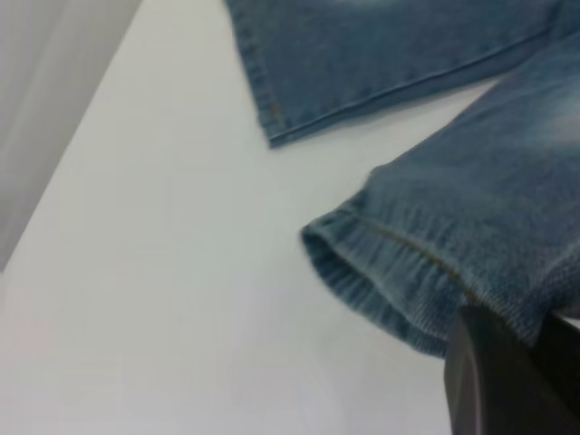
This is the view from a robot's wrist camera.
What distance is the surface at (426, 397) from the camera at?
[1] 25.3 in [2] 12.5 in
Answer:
2
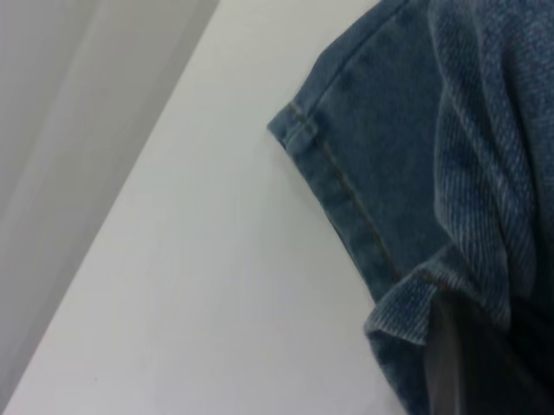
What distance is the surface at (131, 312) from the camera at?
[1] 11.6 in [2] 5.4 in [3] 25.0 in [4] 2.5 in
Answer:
1
